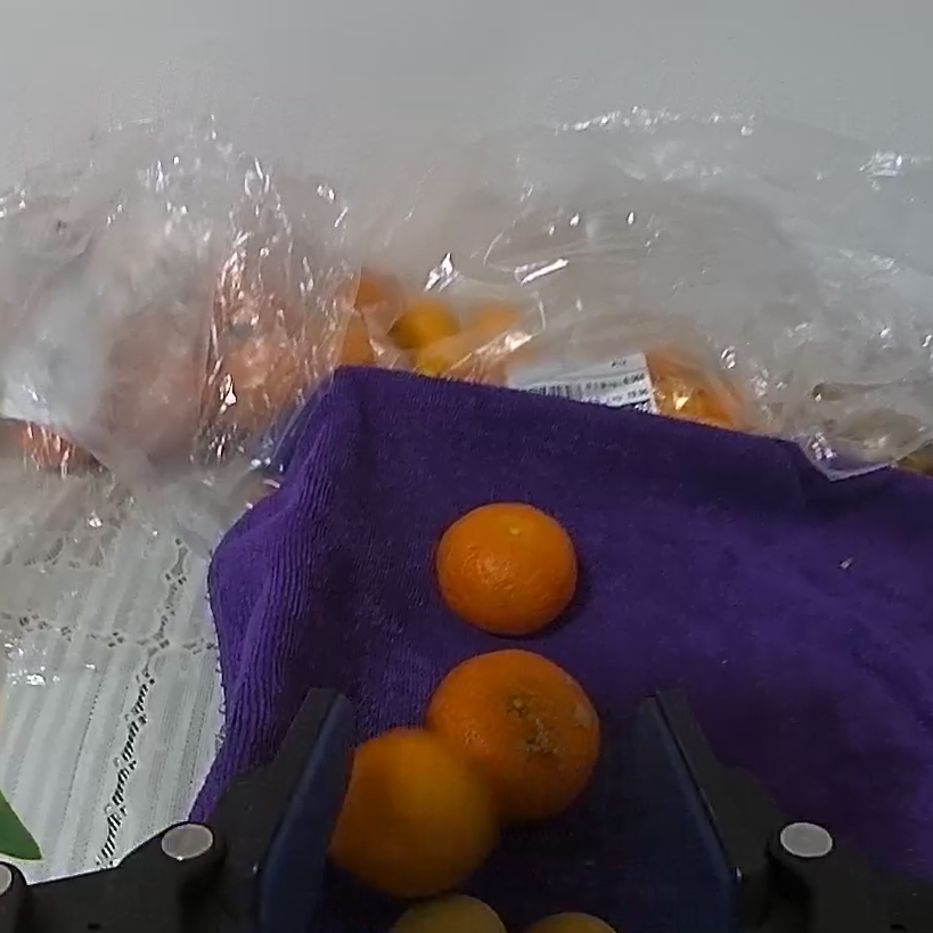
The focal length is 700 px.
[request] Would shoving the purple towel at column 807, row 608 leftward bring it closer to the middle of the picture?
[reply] yes
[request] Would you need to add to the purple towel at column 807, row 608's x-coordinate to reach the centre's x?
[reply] no
